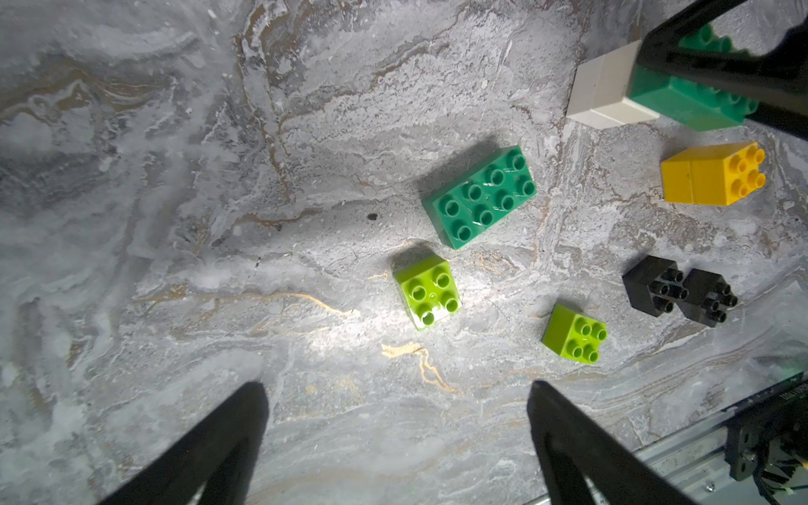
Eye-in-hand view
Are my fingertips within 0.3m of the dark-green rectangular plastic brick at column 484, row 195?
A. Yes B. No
A
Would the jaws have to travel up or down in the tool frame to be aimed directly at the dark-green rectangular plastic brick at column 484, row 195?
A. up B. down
A
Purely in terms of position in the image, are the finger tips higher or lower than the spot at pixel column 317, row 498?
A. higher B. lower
A
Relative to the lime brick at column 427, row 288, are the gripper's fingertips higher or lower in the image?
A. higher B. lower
B
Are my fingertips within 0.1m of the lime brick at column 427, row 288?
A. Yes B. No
A
